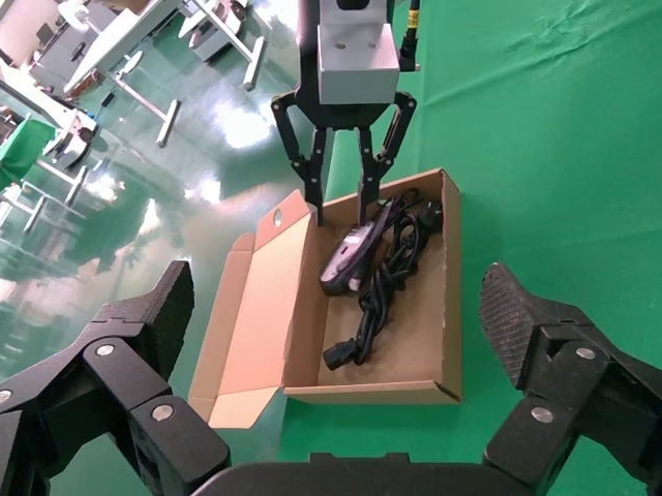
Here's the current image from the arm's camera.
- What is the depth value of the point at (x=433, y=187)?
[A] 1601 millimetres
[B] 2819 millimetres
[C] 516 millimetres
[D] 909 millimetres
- [C] 516 millimetres
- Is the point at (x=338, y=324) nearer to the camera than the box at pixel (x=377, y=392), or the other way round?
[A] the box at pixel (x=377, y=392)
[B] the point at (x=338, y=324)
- [A] the box at pixel (x=377, y=392)
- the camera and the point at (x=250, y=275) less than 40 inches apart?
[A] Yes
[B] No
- [A] Yes
